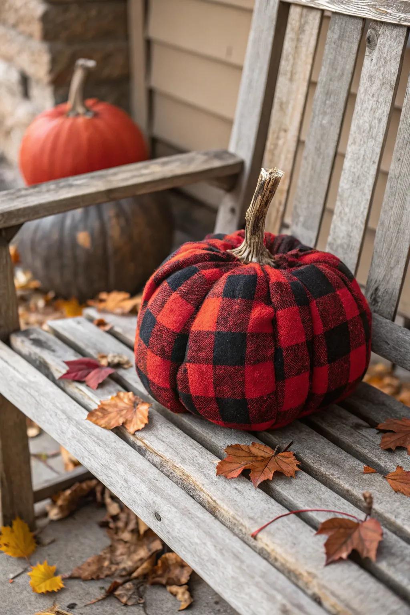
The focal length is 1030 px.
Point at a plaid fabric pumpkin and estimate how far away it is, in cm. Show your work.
Position in the image: (251, 332)
Edges: (137, 334), (369, 330)
Span in pixels = √((369 − 137)² + (334 − 330)²) = 232 px
Real span ≈ 25.5 cm
Depth = focal length × real span / span in pixels = 1030 × 25.5 / 232 = 113.2 cm
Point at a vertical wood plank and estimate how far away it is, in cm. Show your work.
Position in the image: (325, 126)
Edges: (301, 240), (347, 17)
Span in pixels = √((347 − 301)² + (240 − 17)²) = 228 px
Real span ≈ 28.9 cm
Depth = focal length × real span / span in pixels = 1030 × 28.9 / 228 = 130.6 cm
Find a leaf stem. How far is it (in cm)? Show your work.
Position in the image: (296, 512)
Edges: (252, 532), (354, 515)
Span in pixels = √((354 − 252)² + (532 − 515)²) = 103 px
Real span ≈ 10.3 cm
Depth = focal length × real span / span in pixels = 1030 × 10.3 / 103 = 103.0 cm
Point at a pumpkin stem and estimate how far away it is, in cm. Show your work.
Position in the image: (258, 220)
Edges: (250, 261), (270, 169)
Span in pixels = √((270 − 250)² + (261 − 169)²) = 94 px
Real span ≈ 10.5 cm
Depth = focal length × real span / span in pixels = 1030 × 10.5 / 94 = 115.1 cm
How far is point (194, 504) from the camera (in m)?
1.07
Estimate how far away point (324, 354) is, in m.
1.13
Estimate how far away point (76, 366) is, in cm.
126.7
